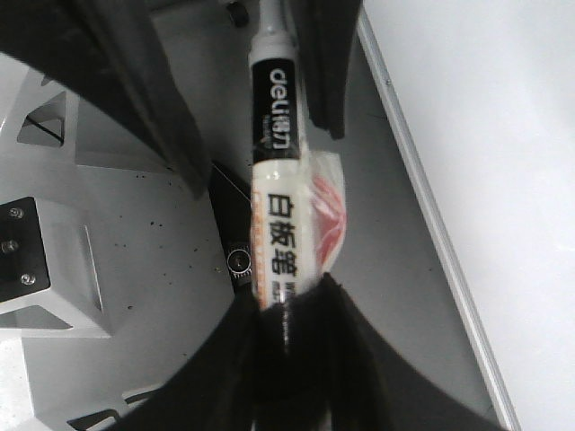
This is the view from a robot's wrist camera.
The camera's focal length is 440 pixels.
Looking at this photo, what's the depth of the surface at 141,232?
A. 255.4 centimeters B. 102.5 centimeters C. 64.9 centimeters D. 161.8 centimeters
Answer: C.
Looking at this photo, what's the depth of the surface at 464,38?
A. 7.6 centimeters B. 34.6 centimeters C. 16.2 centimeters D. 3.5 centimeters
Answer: B.
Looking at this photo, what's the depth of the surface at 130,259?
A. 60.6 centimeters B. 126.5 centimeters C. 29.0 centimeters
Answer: A.
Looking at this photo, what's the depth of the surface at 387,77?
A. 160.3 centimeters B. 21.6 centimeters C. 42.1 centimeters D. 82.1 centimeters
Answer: C.
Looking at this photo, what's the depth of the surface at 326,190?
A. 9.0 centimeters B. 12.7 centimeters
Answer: B.
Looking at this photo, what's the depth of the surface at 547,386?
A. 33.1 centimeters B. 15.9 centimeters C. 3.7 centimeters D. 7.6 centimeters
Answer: A.
